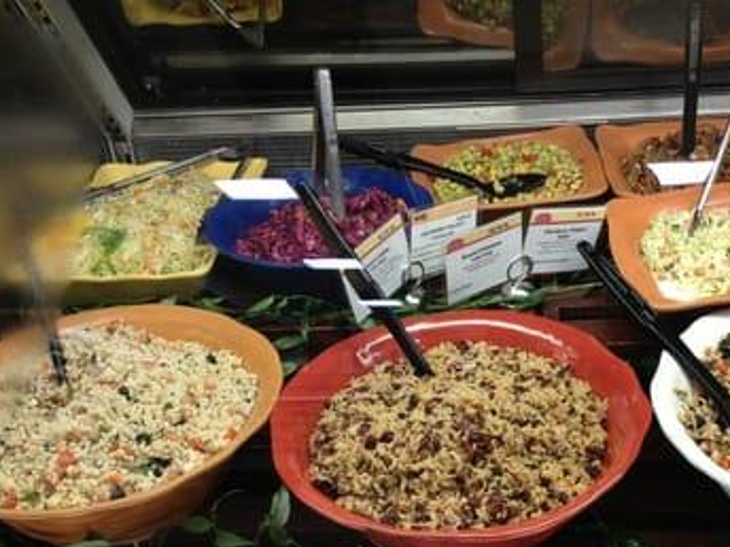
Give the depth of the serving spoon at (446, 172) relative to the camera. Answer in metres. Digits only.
2.28
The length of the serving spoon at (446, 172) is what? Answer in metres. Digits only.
0.26
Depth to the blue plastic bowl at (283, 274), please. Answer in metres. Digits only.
2.15
